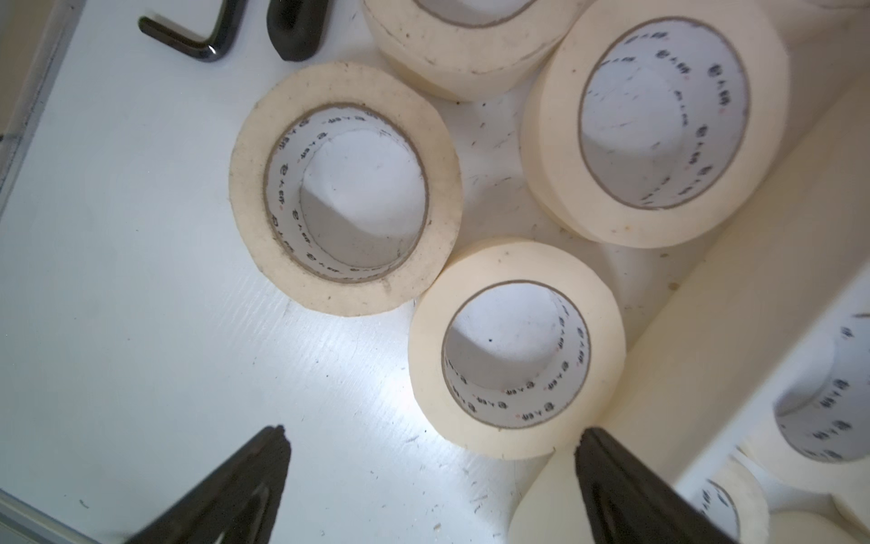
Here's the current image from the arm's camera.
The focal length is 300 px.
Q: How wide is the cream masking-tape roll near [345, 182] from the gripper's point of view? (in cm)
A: 11
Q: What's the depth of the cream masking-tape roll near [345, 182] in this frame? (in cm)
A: 18
